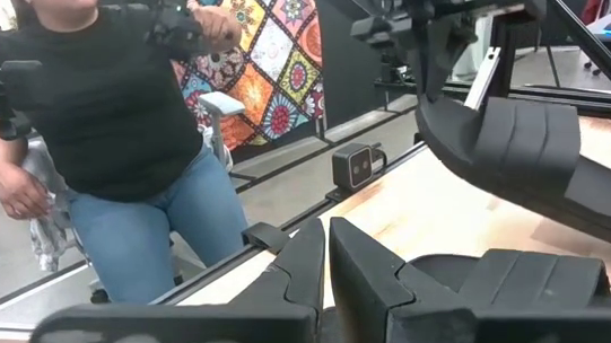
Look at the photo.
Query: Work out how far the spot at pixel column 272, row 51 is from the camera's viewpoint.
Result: 2250 mm
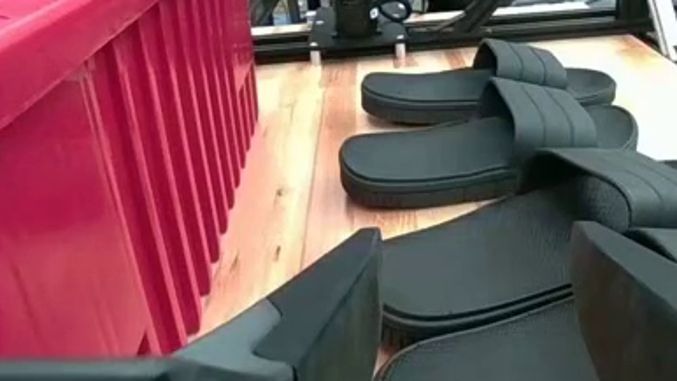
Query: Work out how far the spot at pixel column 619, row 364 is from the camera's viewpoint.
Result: 81 mm
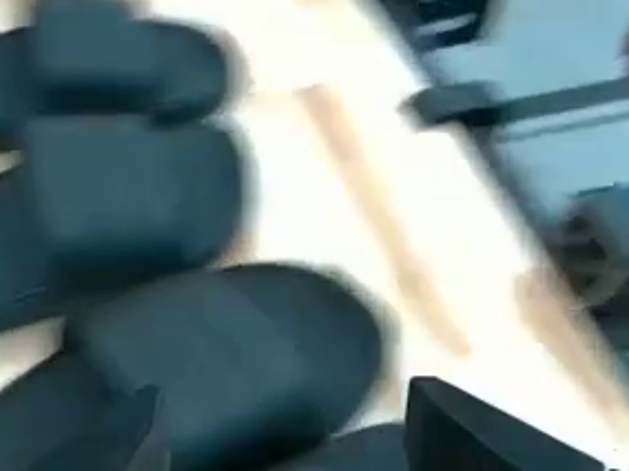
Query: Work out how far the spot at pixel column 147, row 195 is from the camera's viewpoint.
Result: 356 mm
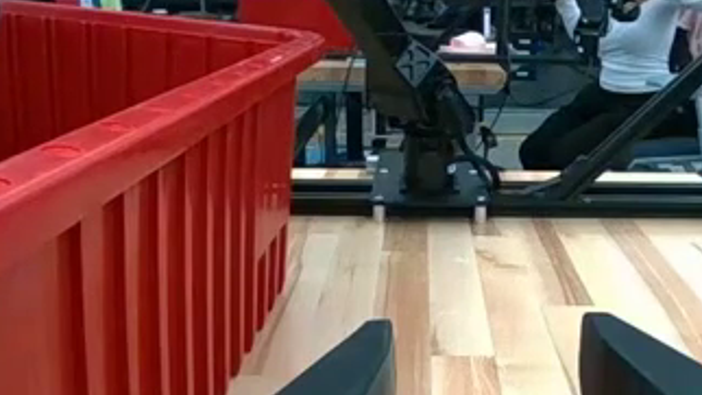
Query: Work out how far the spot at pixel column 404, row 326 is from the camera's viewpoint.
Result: 542 mm
